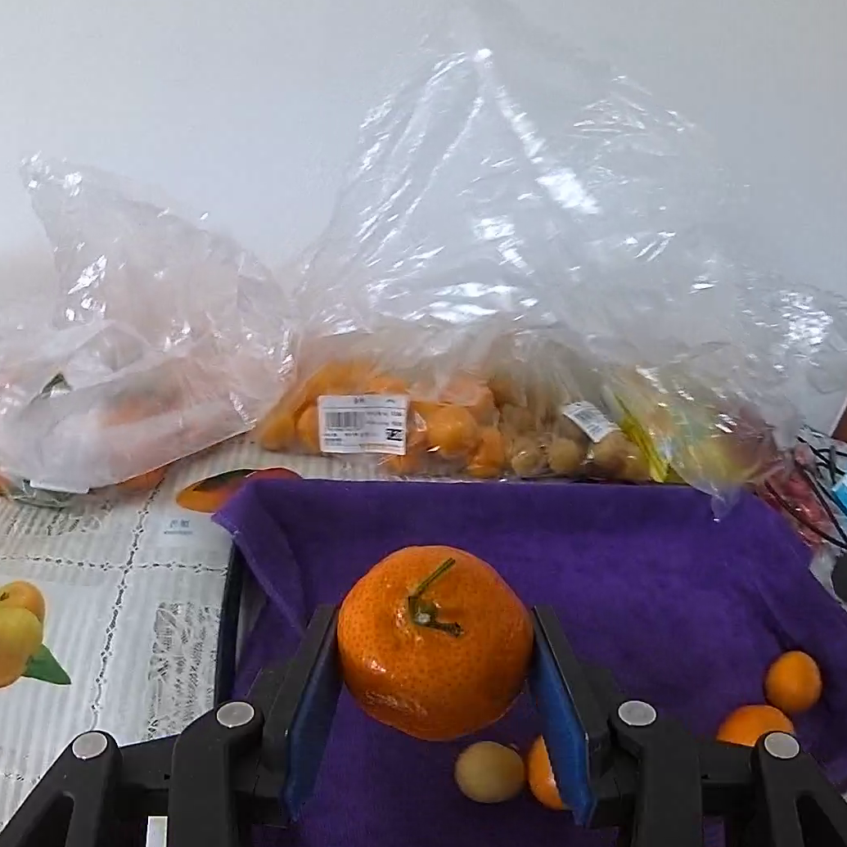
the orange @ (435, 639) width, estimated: 4.1 cm
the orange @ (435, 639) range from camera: 9.7 cm
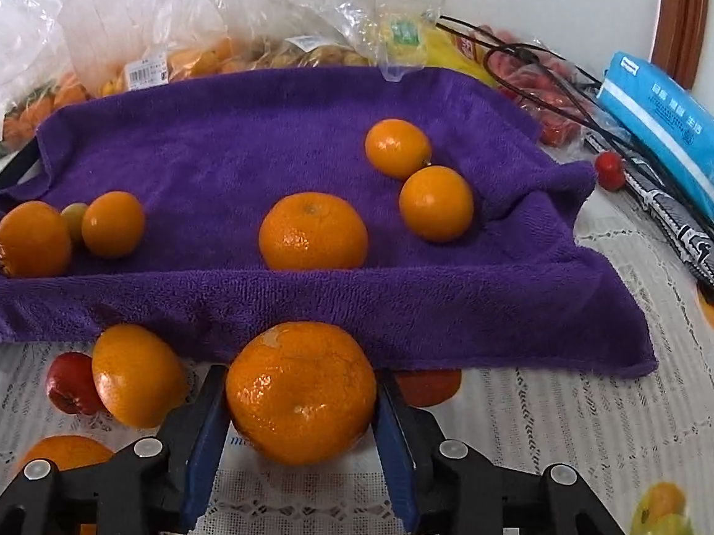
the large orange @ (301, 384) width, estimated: 3.9 cm
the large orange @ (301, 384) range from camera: 9.4 cm
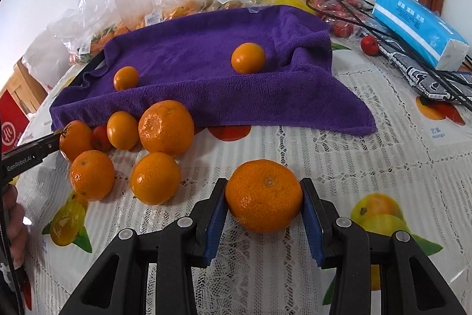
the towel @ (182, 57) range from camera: 24.1 cm
